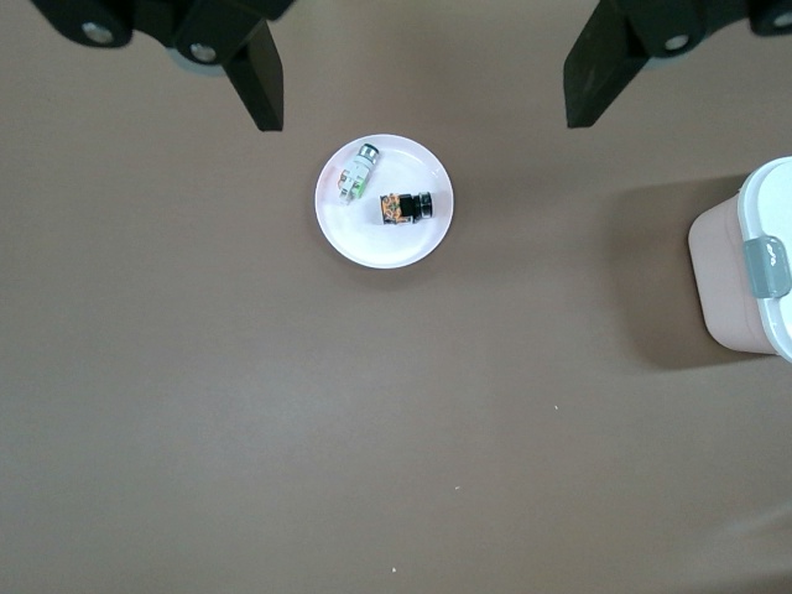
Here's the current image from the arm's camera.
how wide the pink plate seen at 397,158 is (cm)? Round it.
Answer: Just about 19 cm.
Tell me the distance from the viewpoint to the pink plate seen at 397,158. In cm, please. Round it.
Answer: Depth: 66 cm.
